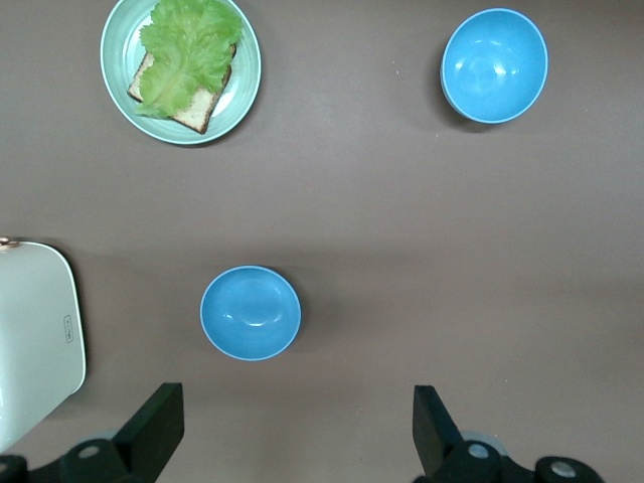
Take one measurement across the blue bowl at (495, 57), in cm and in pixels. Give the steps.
True span ~ 12.9 cm
Edges: (446, 49), (544, 82)
Apparent span = sqrt((544 - 446)**2 + (82 - 49)**2) = 103 px
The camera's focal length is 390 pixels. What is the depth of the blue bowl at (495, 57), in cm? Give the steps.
Depth = focal length * true span / apparent span = 390 * 12.9 / 103 = 48.8 cm
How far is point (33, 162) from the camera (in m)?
0.523
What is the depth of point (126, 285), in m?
0.561
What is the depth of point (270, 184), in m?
0.541
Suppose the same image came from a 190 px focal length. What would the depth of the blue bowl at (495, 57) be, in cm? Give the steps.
Depth = focal length * true span / apparent span = 190 * 12.9 / 103 = 23.8 cm
